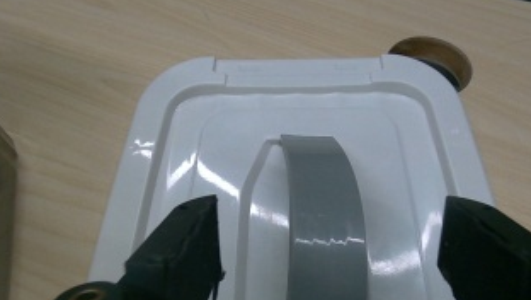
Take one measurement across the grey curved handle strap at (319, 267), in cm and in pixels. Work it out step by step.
True size ≈ 2.4 cm
Edges: (290, 267), (366, 268)
Size in the image = √((366 − 290)² + (268 − 267)²) = 76 px
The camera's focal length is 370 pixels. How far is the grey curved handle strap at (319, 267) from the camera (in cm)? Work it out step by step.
Distance = focal length × true size ÷ size in the image = 370 × 2.4 ÷ 76 = 11.7 cm
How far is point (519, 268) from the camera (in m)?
0.07
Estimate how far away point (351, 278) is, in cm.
11.6
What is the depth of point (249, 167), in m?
0.19
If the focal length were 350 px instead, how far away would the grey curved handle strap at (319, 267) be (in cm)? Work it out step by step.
Distance = focal length × true size ÷ size in the image = 350 × 2.4 ÷ 76 = 11.1 cm
